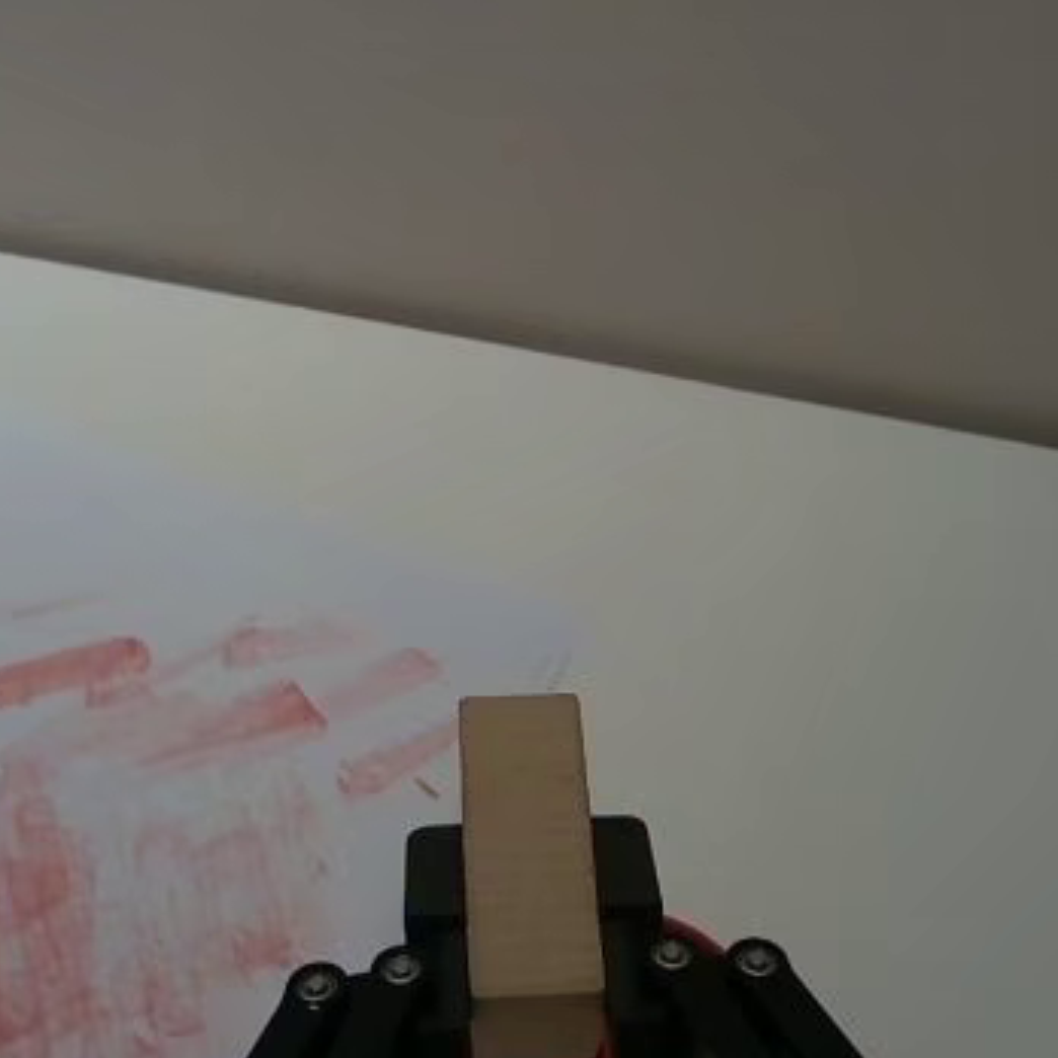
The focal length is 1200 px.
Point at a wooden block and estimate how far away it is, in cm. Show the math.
Position in the image: (530, 816)
Edge pixels: (465, 882), (593, 877)
Size in the image = √((593 − 465)² + (882 − 877)²) = 128 px
Actual size ≈ 1.7 cm
Depth = focal length × actual size ÷ size in the image = 1200 × 1.7 ÷ 128 = 15.9 cm
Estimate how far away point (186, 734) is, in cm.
29.3
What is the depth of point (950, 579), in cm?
31.5
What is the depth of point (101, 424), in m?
0.367
